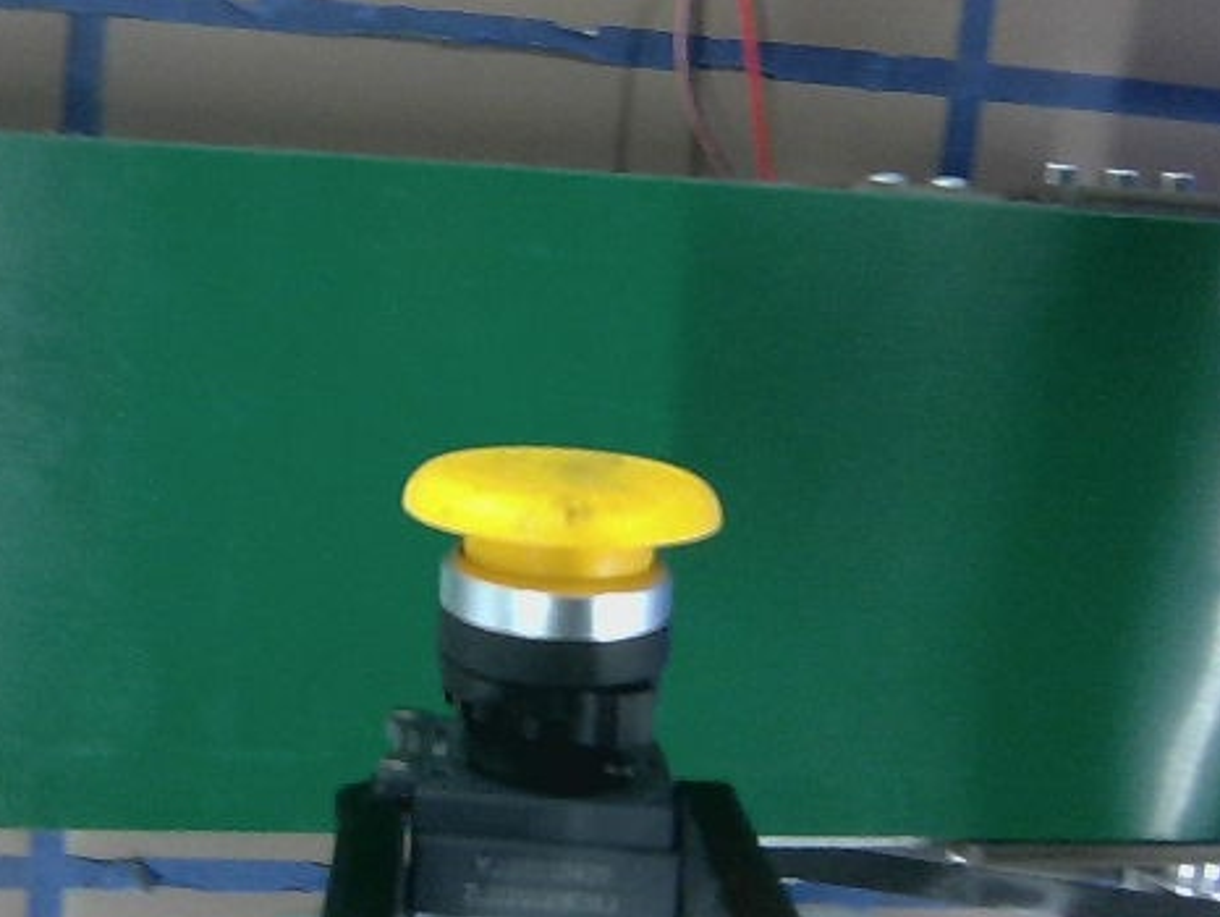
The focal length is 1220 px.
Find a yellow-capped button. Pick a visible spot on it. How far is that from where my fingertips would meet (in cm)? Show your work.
Where the fingertips would meet: at (537, 855), depth ≈ 16.0 cm
Yellow-capped button: at (538, 514), depth ≈ 15.2 cm
Forward = object depth − fingertip depth = 15.2 − 16.0 = -0.8 cm
Right of the fingertips ≈ -0.1 cm
Down from the fingertips ≈ -4.5 cm
Straight-line distance = √(forward² + right² + down²) = √((-0.8)² + (-0.1)² + (-4.5)²) = 4.6 cm
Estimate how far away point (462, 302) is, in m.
0.261
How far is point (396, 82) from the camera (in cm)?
32.2
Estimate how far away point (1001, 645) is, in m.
0.283
